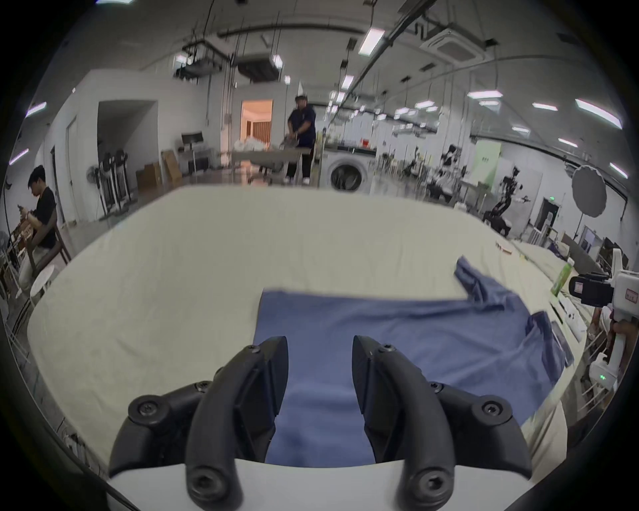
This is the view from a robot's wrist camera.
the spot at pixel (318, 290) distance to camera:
0.341 meters.
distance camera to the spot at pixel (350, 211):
0.713 meters.
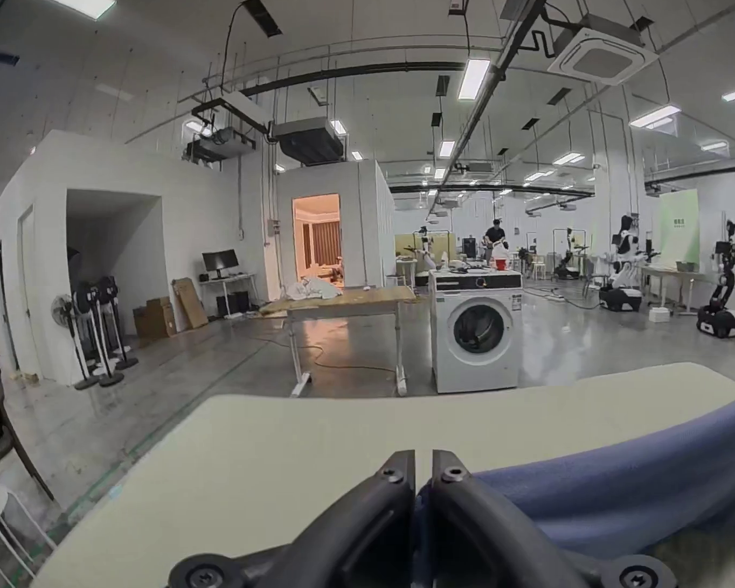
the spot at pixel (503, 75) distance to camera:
3.419 meters.
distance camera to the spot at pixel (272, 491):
0.536 meters.
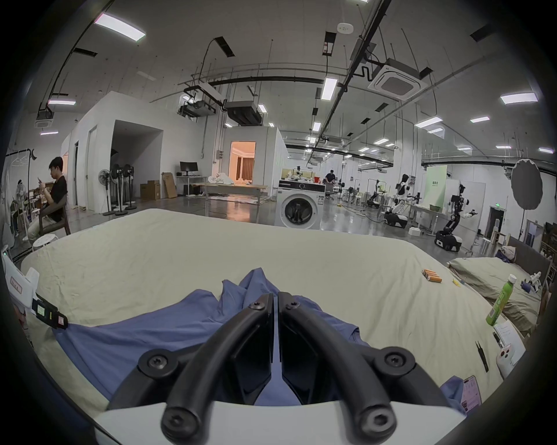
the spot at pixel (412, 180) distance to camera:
5.101 meters.
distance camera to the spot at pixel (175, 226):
0.790 meters.
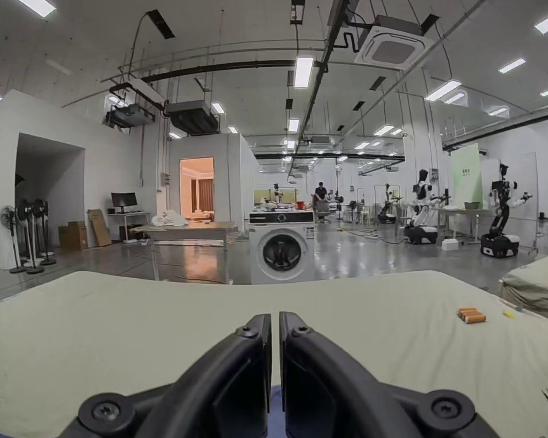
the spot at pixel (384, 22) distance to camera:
2.271 meters.
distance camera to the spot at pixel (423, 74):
5.588 meters.
